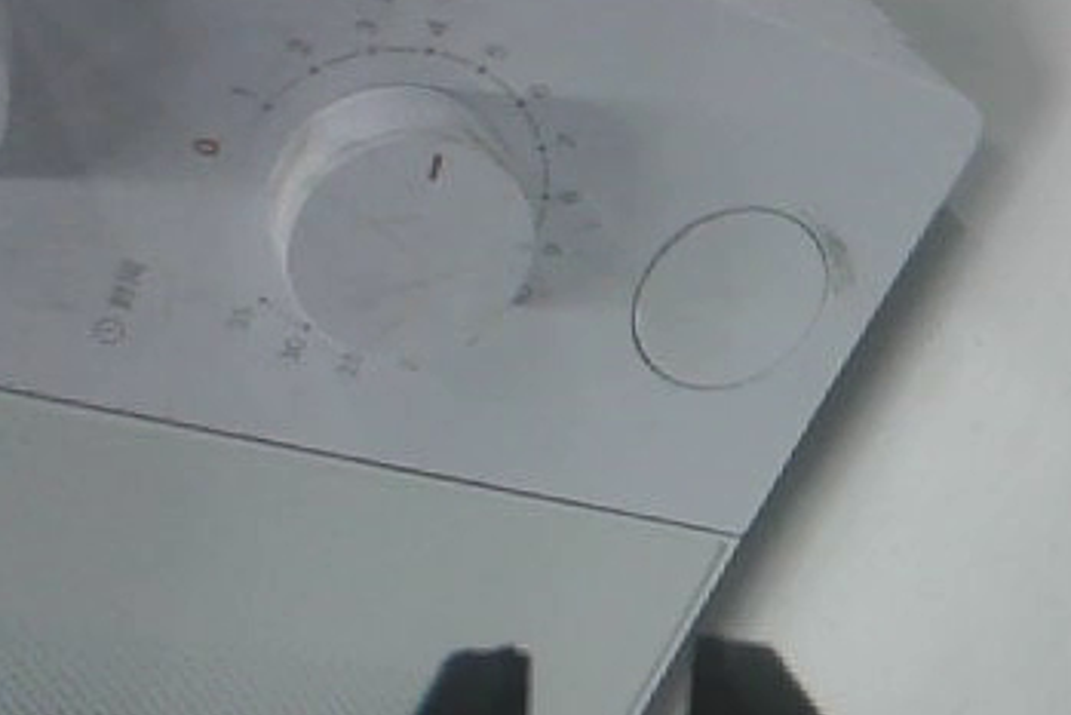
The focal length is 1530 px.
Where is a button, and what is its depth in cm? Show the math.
Location: (731, 293)
Edges: (656, 369), (804, 222)
Size in the image = √((804 - 656)² + (369 - 222)²) = 209 px
True size ≈ 3.5 cm
Distance from the camera = focal length × true size / size in the image = 1530 × 3.5 / 209 = 25.6 cm
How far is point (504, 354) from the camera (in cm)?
25.0
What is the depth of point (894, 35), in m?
0.279
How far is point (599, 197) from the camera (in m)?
0.240
